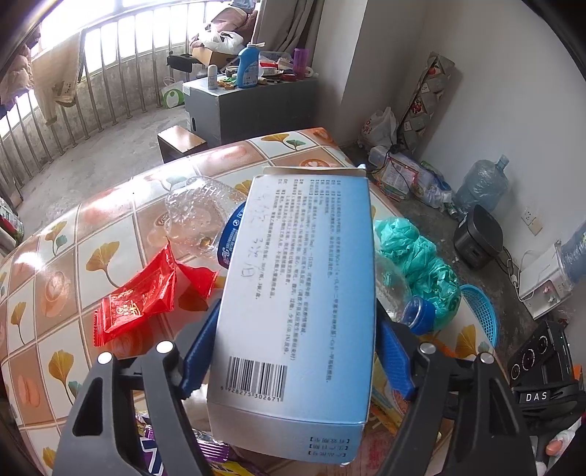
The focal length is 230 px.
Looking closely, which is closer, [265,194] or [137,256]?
[265,194]

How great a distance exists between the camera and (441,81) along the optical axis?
80.0cm

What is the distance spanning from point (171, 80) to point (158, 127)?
0.634 metres

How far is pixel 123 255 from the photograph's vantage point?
7.58 inches

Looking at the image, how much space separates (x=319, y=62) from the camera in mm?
924

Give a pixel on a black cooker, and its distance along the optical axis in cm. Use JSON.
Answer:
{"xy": [476, 234], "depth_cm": 75.8}

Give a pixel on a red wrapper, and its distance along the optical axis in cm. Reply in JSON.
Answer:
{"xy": [139, 300], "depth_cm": 16.7}

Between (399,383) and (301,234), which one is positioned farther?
(301,234)

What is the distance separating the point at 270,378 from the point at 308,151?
12.71 inches

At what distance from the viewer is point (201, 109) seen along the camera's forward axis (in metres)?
0.766

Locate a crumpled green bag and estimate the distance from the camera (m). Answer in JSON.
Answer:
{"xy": [418, 264], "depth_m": 0.180}

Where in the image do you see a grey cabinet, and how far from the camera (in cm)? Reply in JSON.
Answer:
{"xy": [249, 106], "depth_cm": 76.8}

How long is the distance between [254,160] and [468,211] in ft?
3.682

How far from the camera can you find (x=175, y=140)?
2.722 ft

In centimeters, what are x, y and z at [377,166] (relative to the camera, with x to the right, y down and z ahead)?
(47.7, -45.4, 115.5)

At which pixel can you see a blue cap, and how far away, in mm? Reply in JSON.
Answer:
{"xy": [421, 314], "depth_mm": 150}

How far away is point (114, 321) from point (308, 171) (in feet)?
0.645

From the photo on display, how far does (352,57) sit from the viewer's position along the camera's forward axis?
768 mm

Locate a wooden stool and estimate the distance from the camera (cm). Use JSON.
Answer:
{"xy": [180, 141], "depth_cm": 82.5}

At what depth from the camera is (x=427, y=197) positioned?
105.5 cm

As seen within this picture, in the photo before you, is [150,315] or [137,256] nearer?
[150,315]

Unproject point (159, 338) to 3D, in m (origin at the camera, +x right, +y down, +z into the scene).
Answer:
(-0.114, 0.079, 0.156)

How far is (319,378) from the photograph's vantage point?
0.075m
